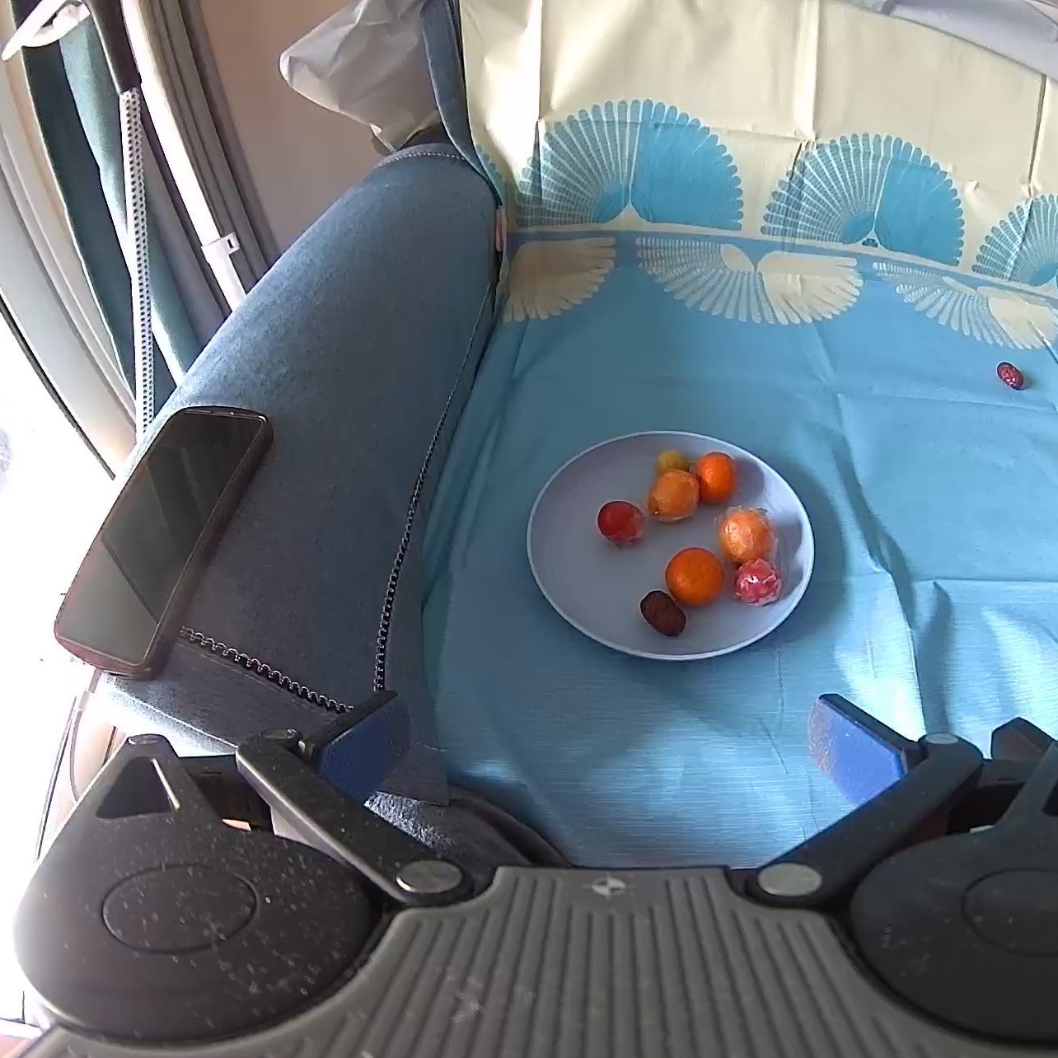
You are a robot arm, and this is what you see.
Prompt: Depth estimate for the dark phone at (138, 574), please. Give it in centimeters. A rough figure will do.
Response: Somewhere near 23 centimeters.

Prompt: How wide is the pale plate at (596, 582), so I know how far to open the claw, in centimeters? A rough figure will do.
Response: About 20 centimeters, judging by the image.

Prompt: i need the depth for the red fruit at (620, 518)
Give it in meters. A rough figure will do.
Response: It's about 0.42 meters away.

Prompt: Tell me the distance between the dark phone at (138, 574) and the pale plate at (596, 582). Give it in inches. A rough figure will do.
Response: 11 inches

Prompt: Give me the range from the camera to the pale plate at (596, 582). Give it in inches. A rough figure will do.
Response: I'd say 16 inches.

